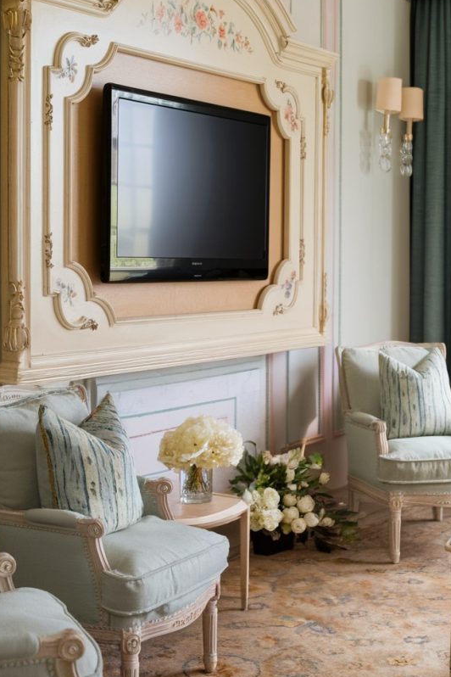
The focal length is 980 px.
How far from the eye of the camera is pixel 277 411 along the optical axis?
4.69 meters

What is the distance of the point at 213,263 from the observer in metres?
4.08

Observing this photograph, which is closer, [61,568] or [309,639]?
[61,568]

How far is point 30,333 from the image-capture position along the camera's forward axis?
3.25 m

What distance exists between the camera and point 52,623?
7.24 feet

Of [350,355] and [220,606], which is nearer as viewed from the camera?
[220,606]

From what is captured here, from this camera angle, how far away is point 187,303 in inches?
158

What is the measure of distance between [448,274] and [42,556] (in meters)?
3.67

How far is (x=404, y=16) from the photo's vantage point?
18.7 ft

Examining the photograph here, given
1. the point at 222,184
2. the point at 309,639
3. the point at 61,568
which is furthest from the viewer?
the point at 222,184

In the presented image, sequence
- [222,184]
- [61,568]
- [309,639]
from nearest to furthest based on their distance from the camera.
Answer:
1. [61,568]
2. [309,639]
3. [222,184]

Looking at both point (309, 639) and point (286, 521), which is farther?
point (286, 521)

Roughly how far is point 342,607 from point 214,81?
2175 mm

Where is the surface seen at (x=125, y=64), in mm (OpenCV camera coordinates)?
(-373, -1024, 3629)

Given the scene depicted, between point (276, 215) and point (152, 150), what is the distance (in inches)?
38.7

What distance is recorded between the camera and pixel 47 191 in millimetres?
3284

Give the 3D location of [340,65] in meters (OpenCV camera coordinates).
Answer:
(0.60, -1.42, 5.07)

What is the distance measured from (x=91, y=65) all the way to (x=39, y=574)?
1749 mm

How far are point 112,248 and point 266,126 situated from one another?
3.92 ft

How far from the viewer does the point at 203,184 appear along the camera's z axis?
4013 mm

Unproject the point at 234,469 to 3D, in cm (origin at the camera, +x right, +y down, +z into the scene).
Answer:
(4, 58, 441)

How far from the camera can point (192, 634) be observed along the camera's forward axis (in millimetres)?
3426

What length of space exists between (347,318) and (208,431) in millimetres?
2078
